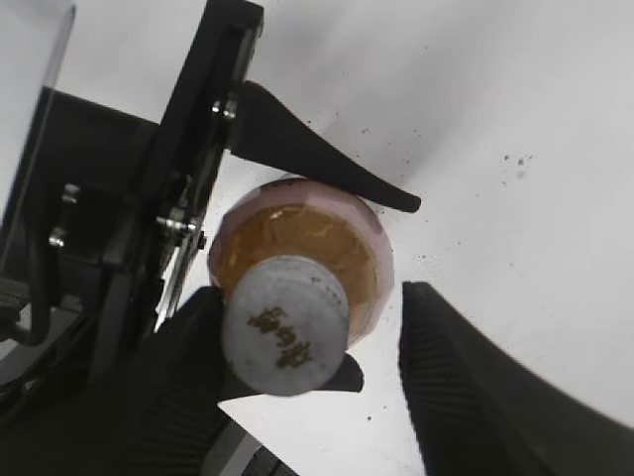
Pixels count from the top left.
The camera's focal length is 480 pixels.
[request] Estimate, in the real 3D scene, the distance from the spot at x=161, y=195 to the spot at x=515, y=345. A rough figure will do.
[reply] That's roughly 27 cm.
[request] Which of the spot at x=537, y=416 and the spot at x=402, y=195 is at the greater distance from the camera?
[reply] That would be the spot at x=402, y=195.
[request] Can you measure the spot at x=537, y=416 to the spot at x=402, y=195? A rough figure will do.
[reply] About 11 cm, straight-line.
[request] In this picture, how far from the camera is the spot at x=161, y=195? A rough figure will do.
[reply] It's roughly 14 cm from the lens.
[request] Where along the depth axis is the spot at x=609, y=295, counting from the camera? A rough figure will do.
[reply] Maybe 32 cm.
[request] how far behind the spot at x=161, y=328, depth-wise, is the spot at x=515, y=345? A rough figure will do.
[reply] Roughly 23 cm farther from the camera.
